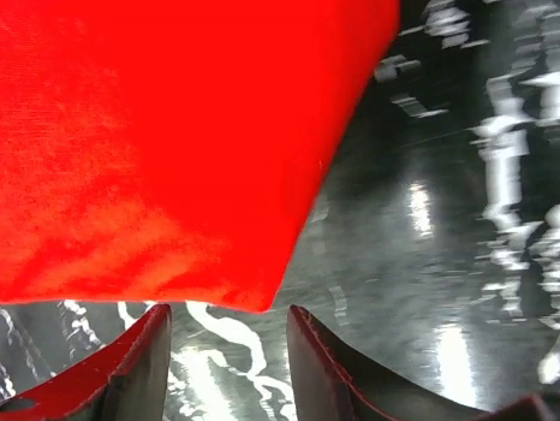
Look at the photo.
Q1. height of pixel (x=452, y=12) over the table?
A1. It's 0.0 centimetres up.

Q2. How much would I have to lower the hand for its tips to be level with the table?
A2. I'd estimate 4.5 centimetres.

